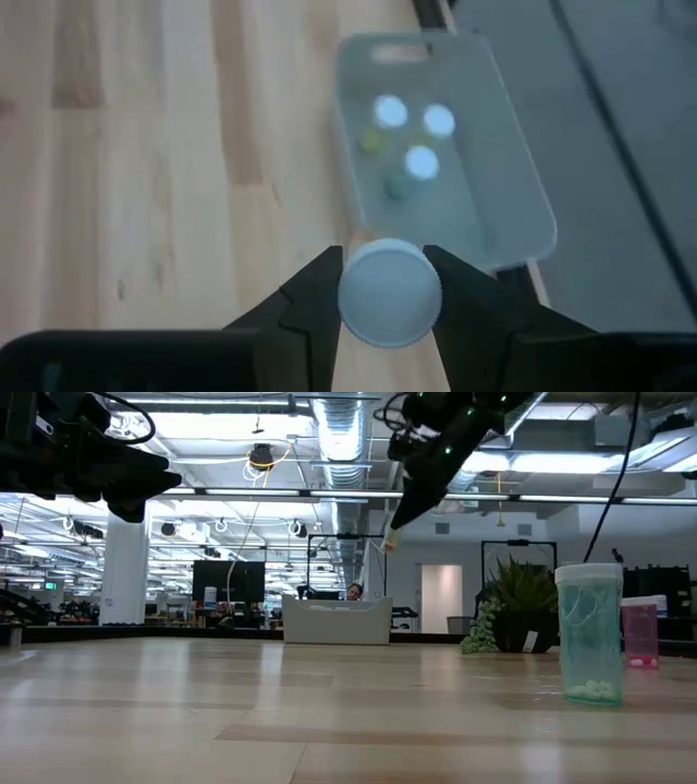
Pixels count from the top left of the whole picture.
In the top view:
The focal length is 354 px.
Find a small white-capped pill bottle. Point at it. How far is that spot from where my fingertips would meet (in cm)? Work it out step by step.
Where the fingertips would meet: at (384, 258), depth ≈ 10.9 cm
Small white-capped pill bottle: at (390, 294), depth ≈ 8.7 cm
Forward = object depth − fingertip depth = 8.7 − 10.9 = -2.2 cm
Right of the fingertips ≈ -0.1 cm
Down from the fingertips ≈ 0.5 cm
Total distance = √(forward² + right² + down²) = √((-2.2)² + (-0.1)² + 0.5²) = 2.3 cm
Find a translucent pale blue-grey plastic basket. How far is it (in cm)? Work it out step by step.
Pixel: (521, 190)
Edge pixels: (344, 173), (521, 128)
Size in pixels = √((521 − 344)² + (173 − 128)²) = 183 px
Actual size ≈ 15.0 cm
Depth = focal length × actual size / size in pixels = 354 × 15.0 / 183 = 29.0 cm
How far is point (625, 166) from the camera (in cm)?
127.8
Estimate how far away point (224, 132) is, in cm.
31.7
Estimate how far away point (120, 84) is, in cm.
31.0
